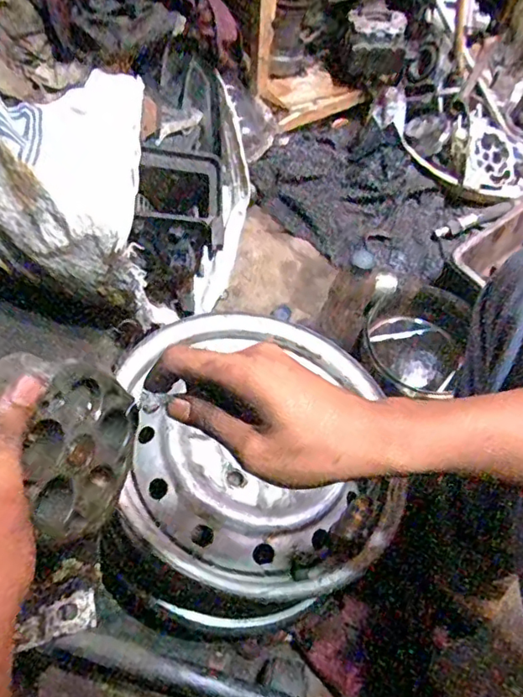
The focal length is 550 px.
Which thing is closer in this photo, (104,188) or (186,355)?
(186,355)

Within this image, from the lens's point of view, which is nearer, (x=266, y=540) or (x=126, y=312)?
(x=266, y=540)

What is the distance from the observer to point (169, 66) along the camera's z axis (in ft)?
2.62

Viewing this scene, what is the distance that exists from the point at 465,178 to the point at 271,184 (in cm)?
36.1

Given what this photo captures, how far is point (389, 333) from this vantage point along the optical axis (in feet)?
3.01

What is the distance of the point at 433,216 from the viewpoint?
39.92 inches

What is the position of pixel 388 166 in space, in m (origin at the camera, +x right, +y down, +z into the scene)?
(0.236, -0.339, 1.029)

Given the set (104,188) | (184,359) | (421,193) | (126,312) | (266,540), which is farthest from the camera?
(421,193)

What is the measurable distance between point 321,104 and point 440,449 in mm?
970

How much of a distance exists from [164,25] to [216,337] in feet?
1.45

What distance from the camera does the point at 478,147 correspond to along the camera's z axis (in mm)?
1029

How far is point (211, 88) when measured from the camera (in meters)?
0.83

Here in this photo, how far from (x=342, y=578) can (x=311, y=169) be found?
29.49 inches

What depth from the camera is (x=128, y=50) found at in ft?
2.55

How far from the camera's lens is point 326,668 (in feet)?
2.15

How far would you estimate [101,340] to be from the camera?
0.84m

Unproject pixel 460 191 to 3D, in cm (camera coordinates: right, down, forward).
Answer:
(36.9, -29.1, 102.4)

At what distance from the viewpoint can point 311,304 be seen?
916 millimetres

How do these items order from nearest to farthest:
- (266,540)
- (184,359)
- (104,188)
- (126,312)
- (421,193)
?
1. (184,359)
2. (266,540)
3. (104,188)
4. (126,312)
5. (421,193)

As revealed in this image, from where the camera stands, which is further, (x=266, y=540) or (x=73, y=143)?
(x=73, y=143)

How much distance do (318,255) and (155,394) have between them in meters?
0.72

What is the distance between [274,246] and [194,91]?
297 mm

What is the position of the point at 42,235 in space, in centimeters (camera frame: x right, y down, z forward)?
(-29.0, -15.0, 73.2)
